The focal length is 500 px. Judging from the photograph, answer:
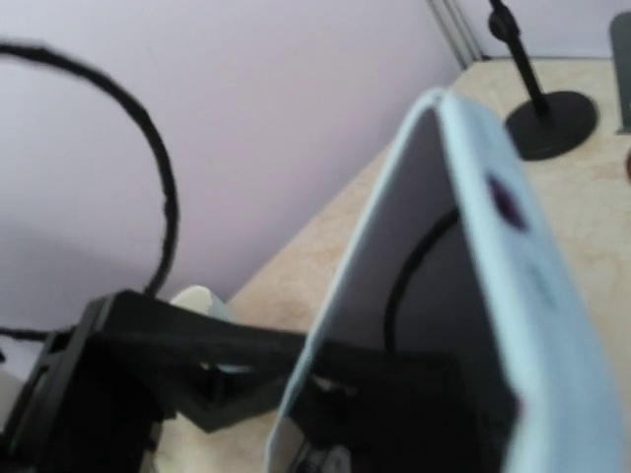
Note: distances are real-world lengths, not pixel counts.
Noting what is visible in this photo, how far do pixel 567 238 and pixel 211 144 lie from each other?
1.450 ft

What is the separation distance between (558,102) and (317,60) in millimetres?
329

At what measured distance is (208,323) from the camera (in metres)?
0.155

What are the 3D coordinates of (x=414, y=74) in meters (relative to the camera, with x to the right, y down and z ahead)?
(0.164, -0.256, 0.764)

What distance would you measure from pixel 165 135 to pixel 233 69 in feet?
0.405

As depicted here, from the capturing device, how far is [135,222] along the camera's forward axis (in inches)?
24.50

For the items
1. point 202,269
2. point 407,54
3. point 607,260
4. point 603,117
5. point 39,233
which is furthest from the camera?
point 407,54

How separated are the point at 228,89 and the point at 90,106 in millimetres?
177

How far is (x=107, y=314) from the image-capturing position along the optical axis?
15.8 centimetres

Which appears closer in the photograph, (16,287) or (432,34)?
(16,287)

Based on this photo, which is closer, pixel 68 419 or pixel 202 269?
pixel 68 419

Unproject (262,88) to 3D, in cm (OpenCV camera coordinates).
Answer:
(-6.4, -19.9, 65.8)

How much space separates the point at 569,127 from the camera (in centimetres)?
48.4

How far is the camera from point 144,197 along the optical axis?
62.1 centimetres

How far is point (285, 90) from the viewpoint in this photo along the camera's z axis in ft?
2.208

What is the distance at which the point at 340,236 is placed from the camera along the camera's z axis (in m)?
0.612

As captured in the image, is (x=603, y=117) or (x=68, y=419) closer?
(x=68, y=419)

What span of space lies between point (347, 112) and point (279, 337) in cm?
61.8

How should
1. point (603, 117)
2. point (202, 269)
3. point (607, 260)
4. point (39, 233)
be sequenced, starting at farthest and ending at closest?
point (202, 269), point (39, 233), point (603, 117), point (607, 260)

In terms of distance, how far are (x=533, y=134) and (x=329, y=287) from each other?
27.8 centimetres

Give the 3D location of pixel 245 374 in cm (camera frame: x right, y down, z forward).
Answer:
(-2.3, 5.0, 17.7)

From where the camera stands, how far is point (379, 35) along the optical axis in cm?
71.9

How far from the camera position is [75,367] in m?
0.144
